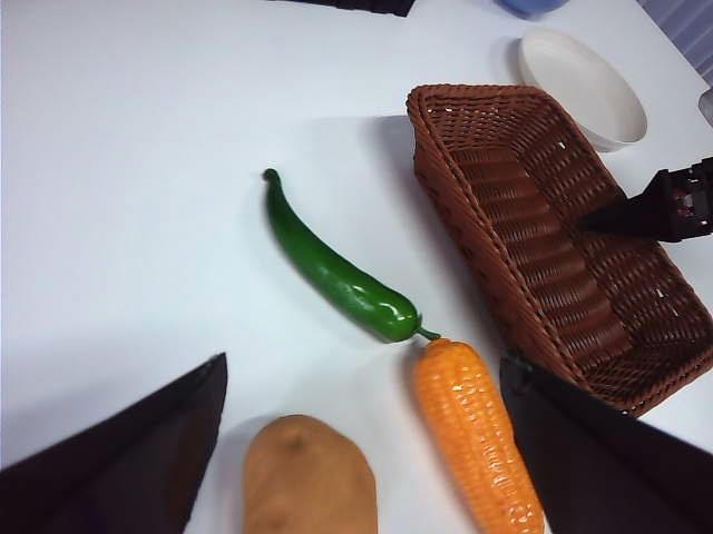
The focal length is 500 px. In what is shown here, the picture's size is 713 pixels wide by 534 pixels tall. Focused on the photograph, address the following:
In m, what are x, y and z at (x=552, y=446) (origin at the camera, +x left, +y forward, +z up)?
(-0.038, 0.104, -0.037)

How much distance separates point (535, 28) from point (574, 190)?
330mm

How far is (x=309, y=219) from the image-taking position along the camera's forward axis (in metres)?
0.390

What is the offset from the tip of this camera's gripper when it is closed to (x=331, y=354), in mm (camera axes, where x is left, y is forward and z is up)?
(23, 209, -32)

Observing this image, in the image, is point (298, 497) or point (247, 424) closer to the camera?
point (298, 497)

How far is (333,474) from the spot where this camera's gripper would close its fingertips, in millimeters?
128

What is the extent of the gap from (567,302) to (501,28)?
1.445 ft

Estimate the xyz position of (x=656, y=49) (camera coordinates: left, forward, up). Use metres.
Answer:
(-0.516, 0.899, 0.388)

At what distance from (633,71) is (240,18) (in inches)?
24.84

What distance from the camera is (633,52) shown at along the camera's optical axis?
840 millimetres

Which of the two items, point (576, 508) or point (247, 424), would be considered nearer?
point (576, 508)

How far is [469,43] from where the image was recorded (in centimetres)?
63.2

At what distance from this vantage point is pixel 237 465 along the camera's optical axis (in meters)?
0.284

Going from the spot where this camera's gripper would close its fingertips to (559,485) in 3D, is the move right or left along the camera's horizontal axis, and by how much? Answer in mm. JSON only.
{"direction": "right", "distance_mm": 39}

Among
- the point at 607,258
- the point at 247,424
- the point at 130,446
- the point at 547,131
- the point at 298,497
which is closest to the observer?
the point at 130,446

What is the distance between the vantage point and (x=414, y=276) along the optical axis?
15.91 inches

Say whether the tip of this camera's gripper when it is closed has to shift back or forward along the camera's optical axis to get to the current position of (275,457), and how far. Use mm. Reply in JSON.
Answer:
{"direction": "forward", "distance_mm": 112}

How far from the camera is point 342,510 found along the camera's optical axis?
0.229 meters

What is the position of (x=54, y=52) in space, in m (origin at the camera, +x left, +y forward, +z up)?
(0.227, 0.370, 0.158)

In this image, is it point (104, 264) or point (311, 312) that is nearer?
point (104, 264)

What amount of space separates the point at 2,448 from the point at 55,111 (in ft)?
0.733

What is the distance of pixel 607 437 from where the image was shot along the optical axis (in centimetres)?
8.7

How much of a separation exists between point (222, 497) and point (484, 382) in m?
0.164

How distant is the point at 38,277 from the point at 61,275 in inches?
0.45

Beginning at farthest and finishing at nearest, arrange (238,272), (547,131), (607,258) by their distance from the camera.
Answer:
(547,131) → (607,258) → (238,272)

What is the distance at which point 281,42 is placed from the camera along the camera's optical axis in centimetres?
48.3

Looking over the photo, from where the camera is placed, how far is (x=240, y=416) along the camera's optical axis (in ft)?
0.973
